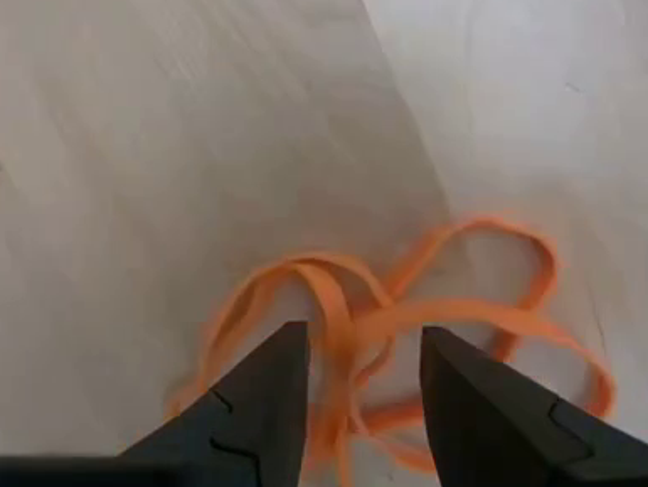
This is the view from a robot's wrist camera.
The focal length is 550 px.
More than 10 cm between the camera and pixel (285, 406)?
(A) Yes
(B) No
B
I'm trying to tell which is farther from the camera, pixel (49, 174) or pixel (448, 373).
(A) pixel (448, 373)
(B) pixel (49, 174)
B
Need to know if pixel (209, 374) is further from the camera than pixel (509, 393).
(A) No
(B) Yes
B
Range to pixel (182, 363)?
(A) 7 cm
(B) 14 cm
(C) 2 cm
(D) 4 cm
B
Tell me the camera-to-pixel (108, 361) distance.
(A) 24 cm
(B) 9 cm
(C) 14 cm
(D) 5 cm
C
